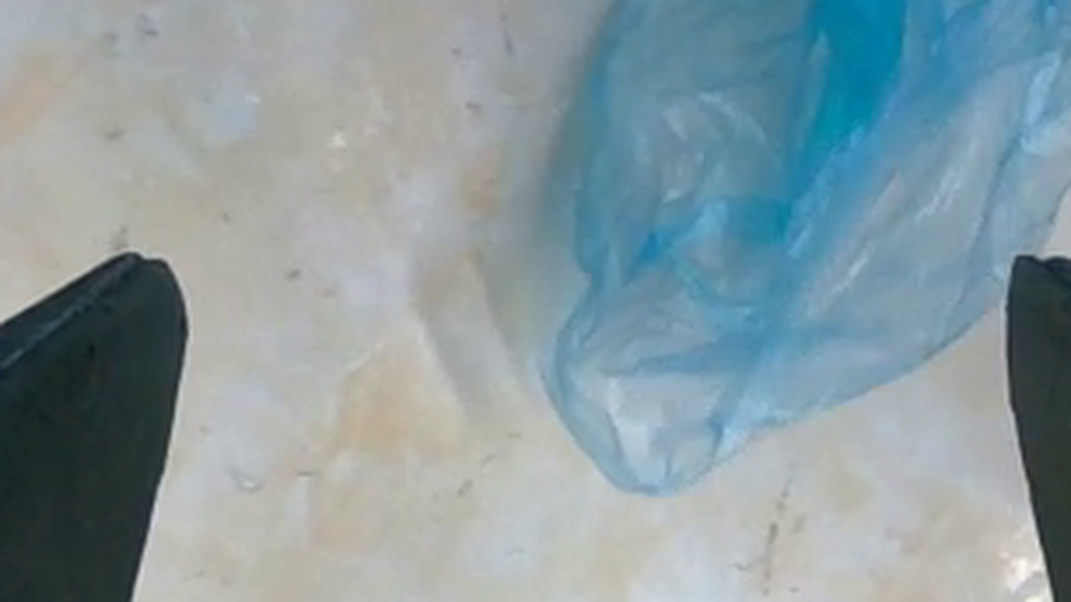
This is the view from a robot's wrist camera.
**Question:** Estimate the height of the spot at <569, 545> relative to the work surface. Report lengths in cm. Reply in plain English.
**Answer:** It's 0 cm up.

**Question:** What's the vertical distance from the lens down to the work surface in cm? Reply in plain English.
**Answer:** The camera is at 27 cm.

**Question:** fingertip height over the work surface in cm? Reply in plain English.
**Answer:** The tips are 14 cm up.

